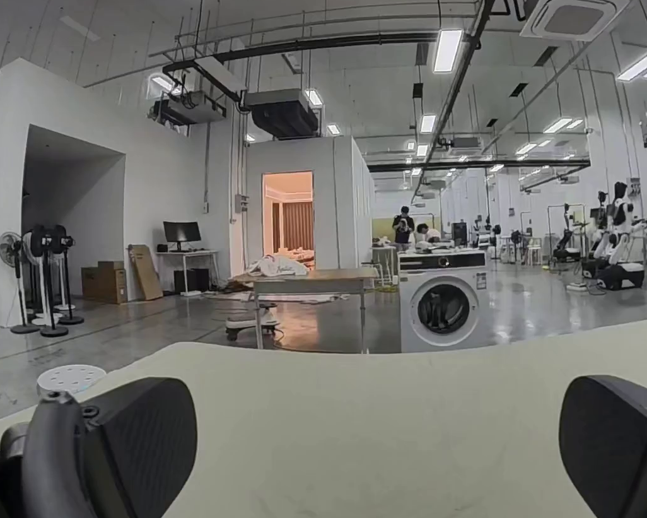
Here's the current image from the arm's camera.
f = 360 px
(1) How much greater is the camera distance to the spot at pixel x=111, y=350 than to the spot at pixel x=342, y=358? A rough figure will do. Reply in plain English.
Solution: Roughly 1.7 meters.
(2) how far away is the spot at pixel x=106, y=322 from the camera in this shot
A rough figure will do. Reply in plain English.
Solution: Around 3.9 meters.
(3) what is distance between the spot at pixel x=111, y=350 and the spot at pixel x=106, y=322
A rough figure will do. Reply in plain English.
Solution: About 1.3 meters apart.
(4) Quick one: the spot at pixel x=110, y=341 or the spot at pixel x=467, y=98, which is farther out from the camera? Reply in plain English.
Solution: The spot at pixel x=467, y=98, it's more distant.
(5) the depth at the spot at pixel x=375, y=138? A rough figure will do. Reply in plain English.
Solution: 9.5 meters or so.
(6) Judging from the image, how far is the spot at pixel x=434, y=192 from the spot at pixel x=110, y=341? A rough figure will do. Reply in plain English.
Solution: Looks like 7.8 meters.
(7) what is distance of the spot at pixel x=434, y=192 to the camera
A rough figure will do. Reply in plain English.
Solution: I'd estimate 8.6 meters.
